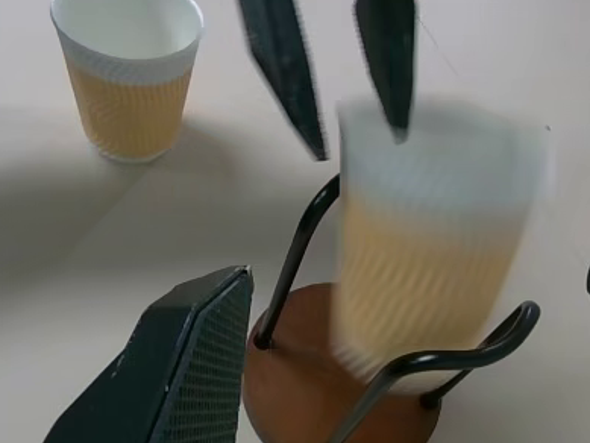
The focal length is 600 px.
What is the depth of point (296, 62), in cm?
18.9
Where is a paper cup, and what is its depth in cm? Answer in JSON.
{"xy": [128, 28], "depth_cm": 33.4}
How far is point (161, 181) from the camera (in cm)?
35.1
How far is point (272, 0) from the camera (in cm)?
18.9
